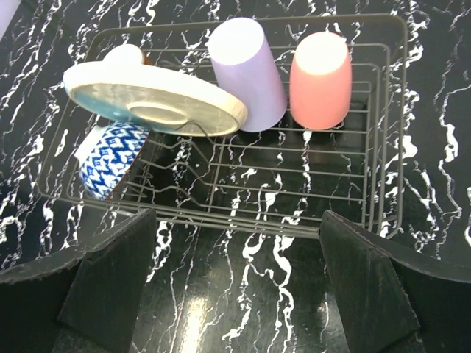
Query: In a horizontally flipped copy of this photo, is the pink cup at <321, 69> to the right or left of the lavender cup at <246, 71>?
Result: left
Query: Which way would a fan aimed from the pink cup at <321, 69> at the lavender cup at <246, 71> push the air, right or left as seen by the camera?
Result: left
